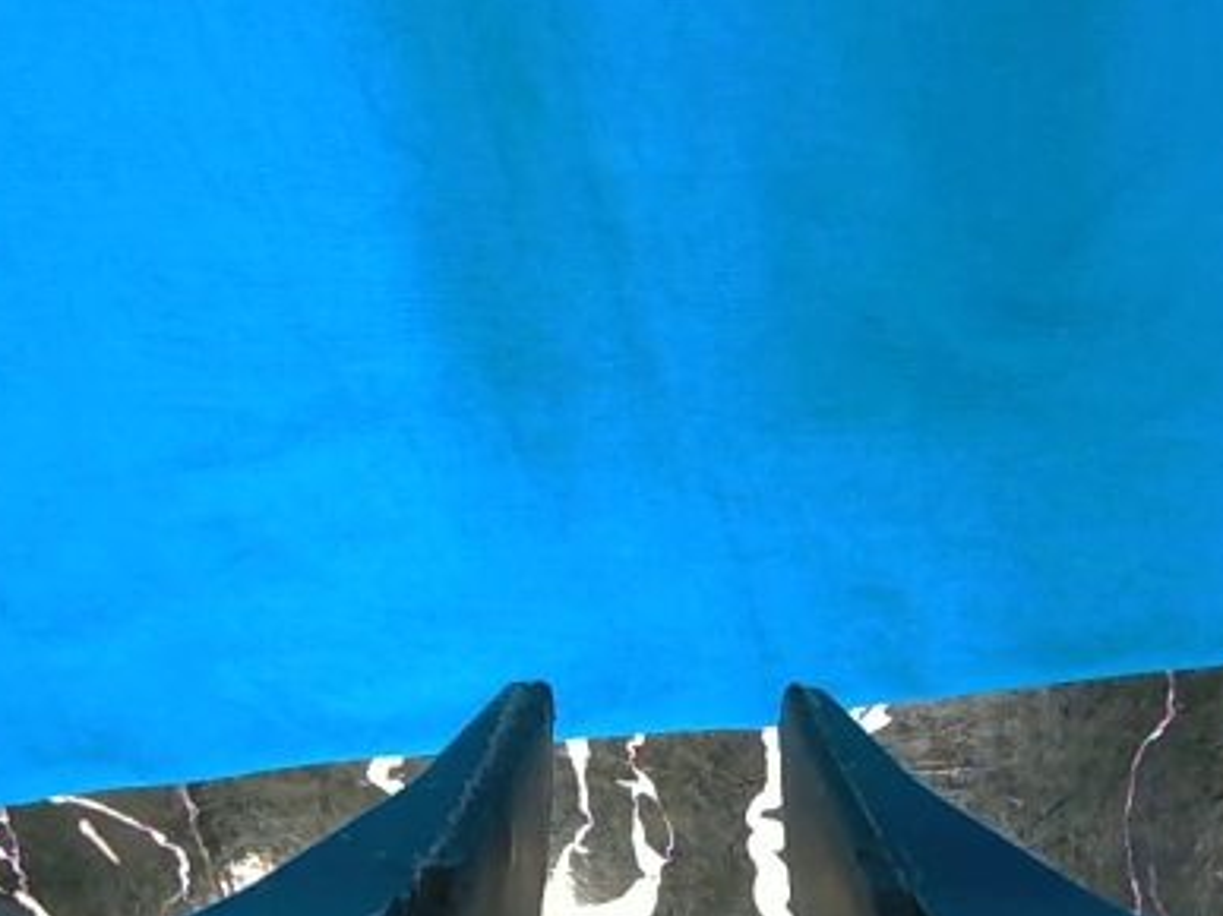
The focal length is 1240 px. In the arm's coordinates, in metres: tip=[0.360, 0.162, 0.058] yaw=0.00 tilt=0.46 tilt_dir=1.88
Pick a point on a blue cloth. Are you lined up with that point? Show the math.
Blue cloth: pixel (295, 266)
Spot straight below the gripper: (709, 556)
Offset right in the picture ≈ -0.058 m
Offset up in the picture ≈ 0.044 m
Picture right, in the arm's axes = (cos(yaw), sin(yaw)) = (cos(0.00), sin(0.00)) = (1.000, 0.000)
Picture up, in the arm's axes = (-sin(yaw), cos(yaw)) = (0.000, 1.000)
Move = offset right × picture right + offset up × picture up = -0.058 × (1.000, 0.000) + 0.044 × (0.000, 1.000) = (-0.058, 0.044) m
New position = tip + move = (0.360, 0.162) + (-0.058, 0.044) = (0.302, 0.206) m
Distance to move = √((-0.058)² + 0.044²) = 0.073 m
Lined up (within 0.02 m)? 0.073 ≥ 0.02, so no
